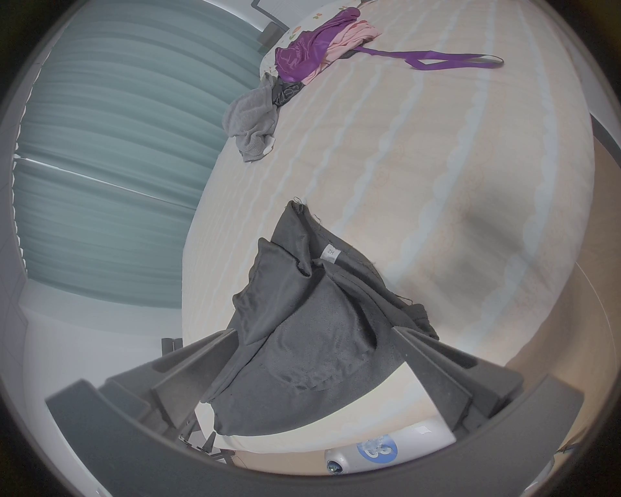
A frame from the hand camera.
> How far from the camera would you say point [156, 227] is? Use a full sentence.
Point [156, 227] is at a depth of 1.290 m.
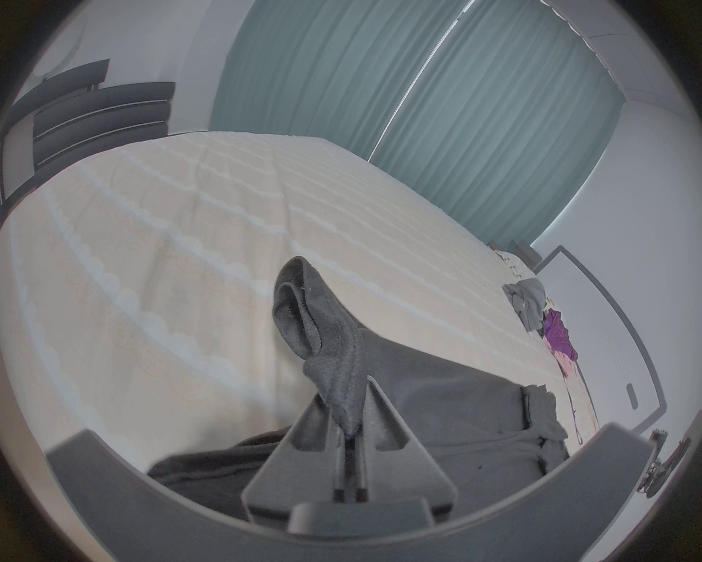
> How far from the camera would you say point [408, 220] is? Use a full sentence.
Point [408, 220] is at a depth of 0.500 m.
